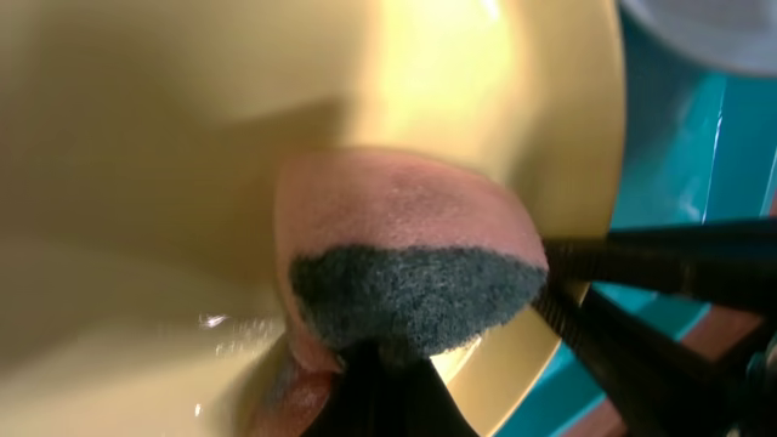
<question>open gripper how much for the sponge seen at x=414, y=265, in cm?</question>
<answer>My estimate is 5.7 cm.</answer>
